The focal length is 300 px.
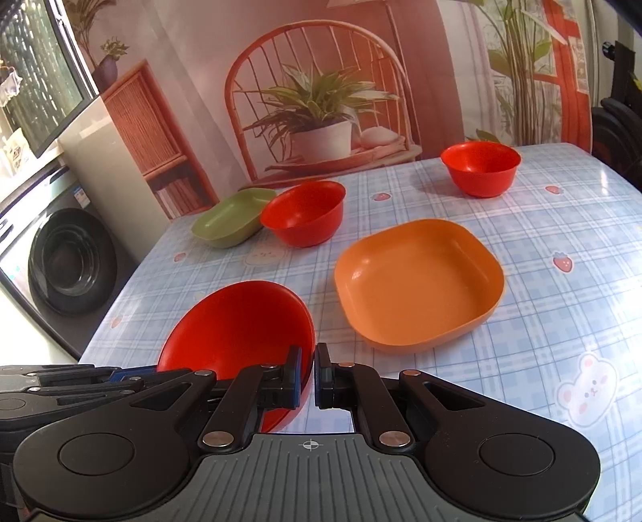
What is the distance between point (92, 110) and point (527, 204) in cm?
149.8

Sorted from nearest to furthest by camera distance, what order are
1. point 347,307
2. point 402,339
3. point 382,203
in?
point 402,339
point 347,307
point 382,203

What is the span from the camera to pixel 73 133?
95.8 centimetres

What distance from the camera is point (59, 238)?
1.019 m

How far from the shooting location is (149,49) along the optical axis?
480 millimetres

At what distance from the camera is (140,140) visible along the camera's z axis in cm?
66.1

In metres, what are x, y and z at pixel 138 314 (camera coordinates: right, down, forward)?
(-0.265, 0.053, 0.419)

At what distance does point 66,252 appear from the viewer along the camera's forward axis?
1072 mm

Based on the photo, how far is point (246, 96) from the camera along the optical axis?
0.574 meters

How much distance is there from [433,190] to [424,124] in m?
0.297

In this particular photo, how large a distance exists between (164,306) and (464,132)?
0.712 m

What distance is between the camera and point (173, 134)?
647mm

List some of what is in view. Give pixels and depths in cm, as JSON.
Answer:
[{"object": "orange square plate", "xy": [417, 285], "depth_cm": 28.0}, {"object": "washing machine", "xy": [60, 257], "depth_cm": 104.1}]

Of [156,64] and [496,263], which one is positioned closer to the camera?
[496,263]

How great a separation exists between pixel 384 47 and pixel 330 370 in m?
0.640

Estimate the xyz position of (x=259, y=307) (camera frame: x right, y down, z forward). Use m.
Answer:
(-0.030, 0.017, 0.186)

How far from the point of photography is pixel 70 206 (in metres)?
1.035

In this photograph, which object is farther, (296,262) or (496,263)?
(296,262)
